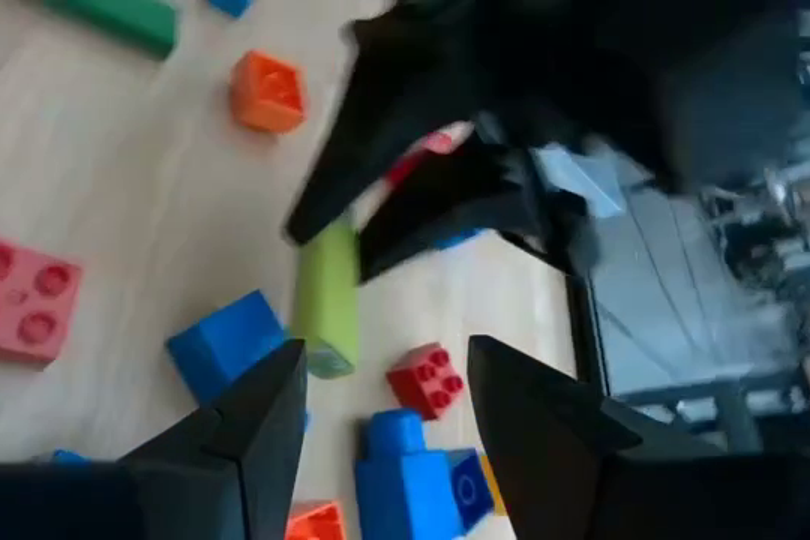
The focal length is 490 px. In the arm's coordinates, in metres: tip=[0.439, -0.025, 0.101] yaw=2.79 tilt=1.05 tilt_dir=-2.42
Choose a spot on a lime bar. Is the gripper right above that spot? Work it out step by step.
Lime bar: pixel (329, 306)
Where the gripper would land: (179, 428)
Offset right in the image ≈ 0.008 m
Offset up in the image ≈ 0.024 m
Image right, in the arm's axes = (cos(yaw), sin(yaw)) = (cos(2.79), sin(2.79)) = (-0.939, 0.344)
Image up, in the arm's axes = (-sin(yaw), cos(yaw)) = (-0.344, -0.939)
Move = offset right × image right + offset up × image up = 0.008 × (-0.939, 0.344) + 0.024 × (-0.344, -0.939) = (-0.016, -0.020) m
New position = tip + move = (0.439, -0.025) + (-0.016, -0.020) = (0.423, -0.045) m
Length of the move = √((-0.016)² + (-0.020)²) = 0.026 m
Lined up (within 0.02 m)? 0.026 ≥ 0.02, so no
